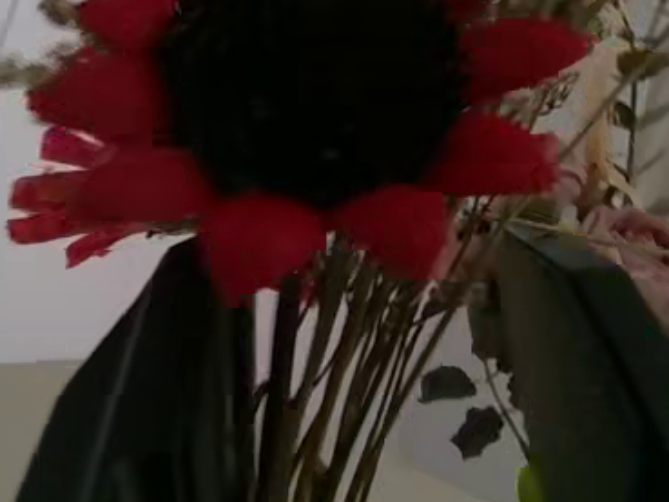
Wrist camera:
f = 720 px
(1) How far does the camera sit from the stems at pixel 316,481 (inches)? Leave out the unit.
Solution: 5.1
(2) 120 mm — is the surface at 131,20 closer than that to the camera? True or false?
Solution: true
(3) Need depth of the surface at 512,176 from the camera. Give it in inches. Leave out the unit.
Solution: 3.1
